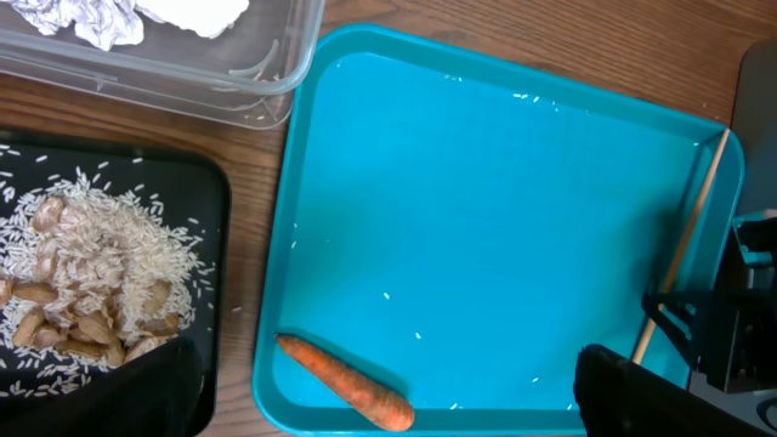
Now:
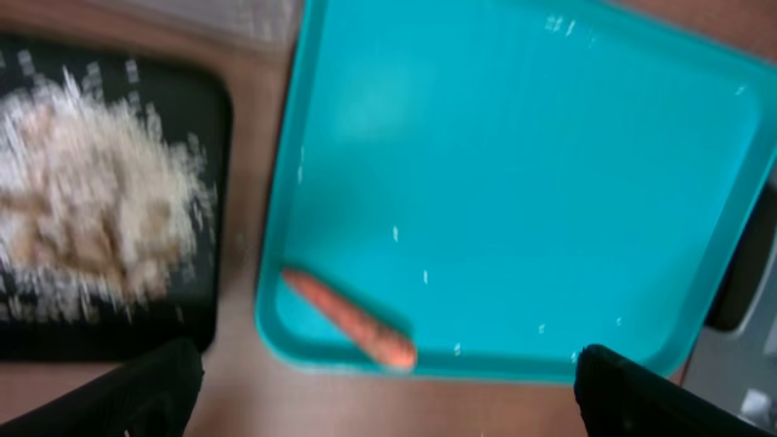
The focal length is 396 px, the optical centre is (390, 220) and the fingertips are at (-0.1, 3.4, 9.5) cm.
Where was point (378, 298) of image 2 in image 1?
[373, 360]
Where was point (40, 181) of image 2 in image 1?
[48, 268]
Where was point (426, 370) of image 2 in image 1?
[424, 431]
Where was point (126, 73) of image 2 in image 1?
[133, 165]
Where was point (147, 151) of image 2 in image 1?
[150, 235]
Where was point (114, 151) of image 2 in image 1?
[120, 237]
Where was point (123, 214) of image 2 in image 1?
[126, 295]
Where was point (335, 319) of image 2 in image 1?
[332, 385]
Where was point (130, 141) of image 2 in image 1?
[134, 227]
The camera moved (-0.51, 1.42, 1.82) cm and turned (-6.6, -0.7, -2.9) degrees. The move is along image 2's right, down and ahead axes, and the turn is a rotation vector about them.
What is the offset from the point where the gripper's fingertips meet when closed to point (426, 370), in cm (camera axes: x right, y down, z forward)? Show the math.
Same point in image 1: (424, 431)
Lens distortion: small
Corrected for the turn = (424, 431) rotated by (6.6, 0.7, 2.9) degrees = (418, 377)
Parallax in x = 418 - 426 = -8 px, too small to triangulate
Depth ~ 32.4 cm
Right of the camera = (x - centre x) * depth / focal length = (426 - 390) * 32.4 / 396 = 2.9 cm
Down from the camera = (y - centre y) * depth / focal length = (370 - 220) * 32.4 / 396 = 12.3 cm
From the fingertips = (right, down, depth) - fingertips = (2.9, 12.3, 32.4) - (-0.1, 3.4, 9.5) = (3.0, 8.9, 22.9) cm
Between the fingers? no
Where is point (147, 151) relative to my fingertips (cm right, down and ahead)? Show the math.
Same point in image 1: (150, 235)
Lens distortion: small
Corrected for the turn = (150, 235) rotated by (6.6, 0.7, 2.9) degrees = (156, 177)
Parallax in y = 177 - 151 = 26 px
Pixels from centre = 177 - 220 = -43 px
Depth = (focal length * move down - pixels from centre * move ahead) / parallax = (396 * 1.42 - (-43) * 1.82) / 26 = (562.32 - (-78.26)) / 26 = 640.58 / 26 = 24.6 cm
Right of the camera ~ -15.3 cm
Down from the camera ~ -4.3 cm
From the fingertips = (right, down, depth) - fingertips = (-15.3, -4.3, 24.6) - (-0.1, 3.4, 9.5) = (-15.2, -7.7, 15.1) cm
Between the fingers? no
